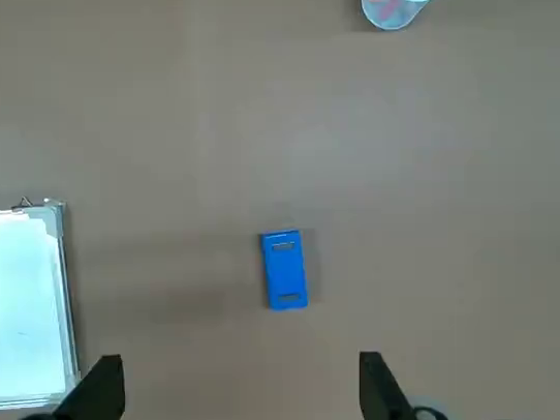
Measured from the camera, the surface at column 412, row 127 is 576mm away.
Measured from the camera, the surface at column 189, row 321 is 584mm away.
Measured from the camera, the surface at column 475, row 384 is 603mm away.
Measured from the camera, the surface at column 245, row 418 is 596mm away.
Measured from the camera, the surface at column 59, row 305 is 568mm away.
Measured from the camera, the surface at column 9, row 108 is 558mm away.
